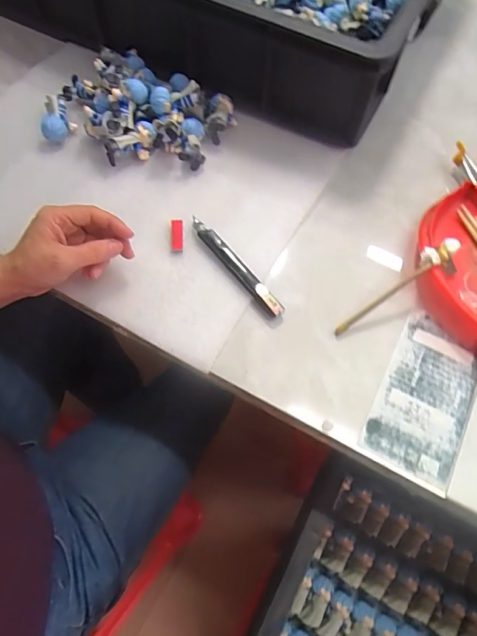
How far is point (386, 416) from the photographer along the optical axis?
0.384 m

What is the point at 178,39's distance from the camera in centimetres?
51.1

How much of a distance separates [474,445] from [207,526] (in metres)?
0.833

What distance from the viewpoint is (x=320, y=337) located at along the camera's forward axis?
1.367 ft

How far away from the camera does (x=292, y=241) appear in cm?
46.6

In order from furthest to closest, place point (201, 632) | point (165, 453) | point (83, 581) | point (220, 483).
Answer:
point (220, 483) → point (201, 632) → point (165, 453) → point (83, 581)

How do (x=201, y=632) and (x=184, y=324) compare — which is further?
(x=201, y=632)

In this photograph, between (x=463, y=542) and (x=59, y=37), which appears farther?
(x=59, y=37)

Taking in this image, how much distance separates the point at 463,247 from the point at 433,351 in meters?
0.130

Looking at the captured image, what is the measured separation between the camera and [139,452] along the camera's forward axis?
0.542 meters

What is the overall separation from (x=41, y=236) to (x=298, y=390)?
26.7 centimetres

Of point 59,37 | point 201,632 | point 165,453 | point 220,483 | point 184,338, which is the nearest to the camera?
point 184,338

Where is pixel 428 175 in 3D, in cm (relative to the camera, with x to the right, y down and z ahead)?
(22.2, -16.7, 50.8)

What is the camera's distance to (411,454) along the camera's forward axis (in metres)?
0.371

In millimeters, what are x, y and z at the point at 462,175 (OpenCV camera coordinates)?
(264, -169, 513)

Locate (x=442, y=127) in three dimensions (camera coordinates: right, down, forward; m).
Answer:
(0.251, -0.234, 0.533)

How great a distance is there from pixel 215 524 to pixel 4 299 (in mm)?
847

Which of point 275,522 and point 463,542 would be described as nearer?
point 463,542

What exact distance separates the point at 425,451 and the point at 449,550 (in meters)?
0.282

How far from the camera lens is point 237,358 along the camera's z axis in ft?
1.330

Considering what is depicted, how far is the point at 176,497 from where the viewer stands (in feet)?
1.798

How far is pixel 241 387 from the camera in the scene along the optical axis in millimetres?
391

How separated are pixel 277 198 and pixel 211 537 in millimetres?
861
